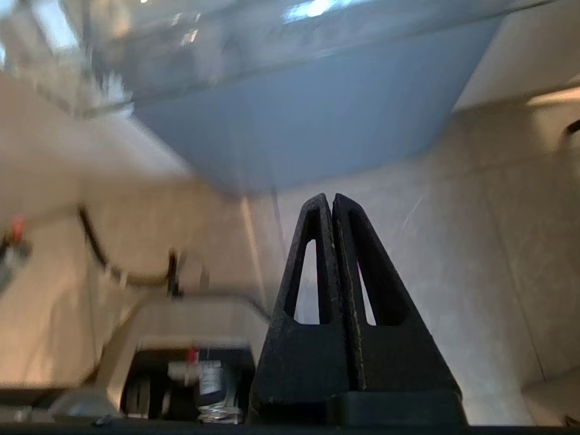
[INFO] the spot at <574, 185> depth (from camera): 1091 mm
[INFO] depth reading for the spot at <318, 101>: 683 mm
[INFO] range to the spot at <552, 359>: 1003 mm
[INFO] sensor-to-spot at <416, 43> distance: 585 mm
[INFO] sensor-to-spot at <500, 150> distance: 1141 mm
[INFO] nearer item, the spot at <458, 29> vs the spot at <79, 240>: The spot at <458, 29>
